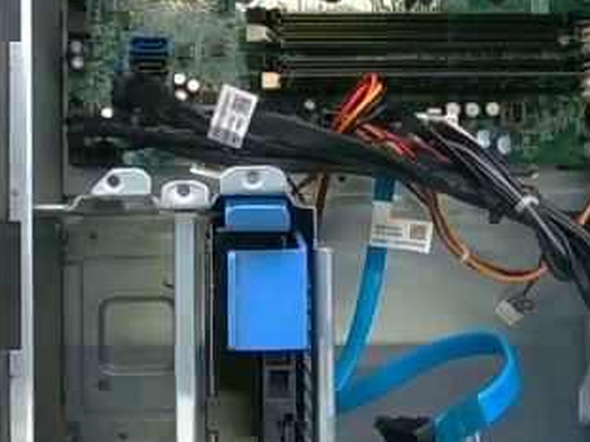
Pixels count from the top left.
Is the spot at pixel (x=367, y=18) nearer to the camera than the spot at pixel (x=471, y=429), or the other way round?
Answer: the spot at pixel (x=471, y=429)
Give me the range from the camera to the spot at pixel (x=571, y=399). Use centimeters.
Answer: Somewhere near 36.8 centimeters.
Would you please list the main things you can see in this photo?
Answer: Circuit board, memory slots, cables, white labels, metal drive cage, latch.
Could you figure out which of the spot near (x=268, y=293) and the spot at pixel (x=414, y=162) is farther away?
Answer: The spot at pixel (x=414, y=162), it's more distant.
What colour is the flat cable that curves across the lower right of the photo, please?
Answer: Bright blue.
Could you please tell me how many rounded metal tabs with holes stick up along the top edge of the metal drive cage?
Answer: There are three metal tabs with holes.
